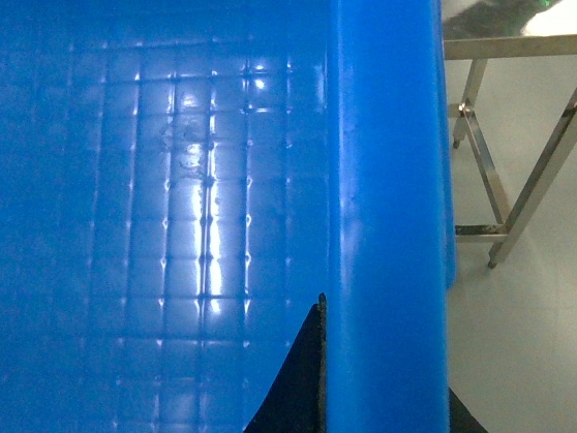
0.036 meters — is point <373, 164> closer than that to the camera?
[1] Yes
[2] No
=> 2
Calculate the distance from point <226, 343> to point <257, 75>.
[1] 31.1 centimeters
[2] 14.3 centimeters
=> 2
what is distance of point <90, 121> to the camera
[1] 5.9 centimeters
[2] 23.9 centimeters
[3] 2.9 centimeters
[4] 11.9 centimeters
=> 2
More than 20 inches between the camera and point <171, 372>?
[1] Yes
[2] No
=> 2
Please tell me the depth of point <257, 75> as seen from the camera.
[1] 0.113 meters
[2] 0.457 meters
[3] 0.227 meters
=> 3
